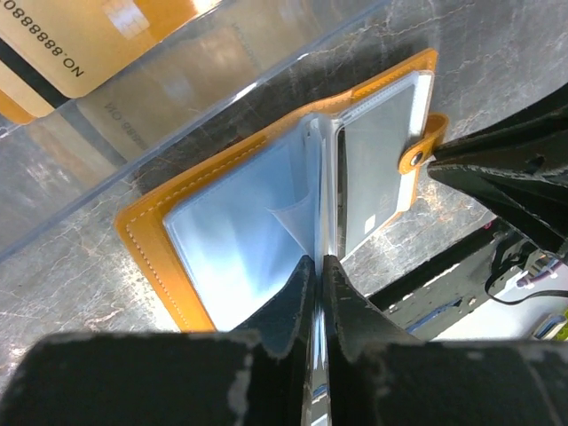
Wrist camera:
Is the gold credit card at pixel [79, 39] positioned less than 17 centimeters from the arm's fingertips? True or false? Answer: true
